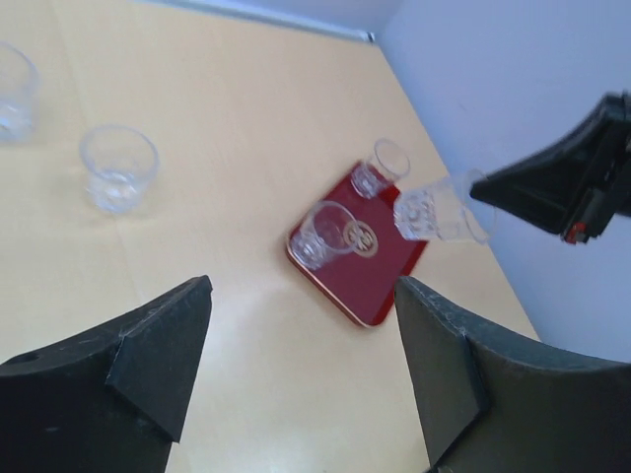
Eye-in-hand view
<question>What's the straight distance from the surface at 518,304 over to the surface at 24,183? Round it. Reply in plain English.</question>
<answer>Just about 29 inches.</answer>
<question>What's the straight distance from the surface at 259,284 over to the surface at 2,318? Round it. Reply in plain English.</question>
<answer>Just about 9 inches.</answer>
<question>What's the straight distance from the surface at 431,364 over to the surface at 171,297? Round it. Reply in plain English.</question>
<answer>Just about 3 inches.</answer>
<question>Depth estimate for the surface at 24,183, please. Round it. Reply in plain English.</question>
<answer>Maybe 14 inches.</answer>
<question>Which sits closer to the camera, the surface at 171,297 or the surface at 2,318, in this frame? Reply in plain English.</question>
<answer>the surface at 171,297</answer>
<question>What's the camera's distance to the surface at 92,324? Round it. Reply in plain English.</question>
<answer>13 inches or so.</answer>
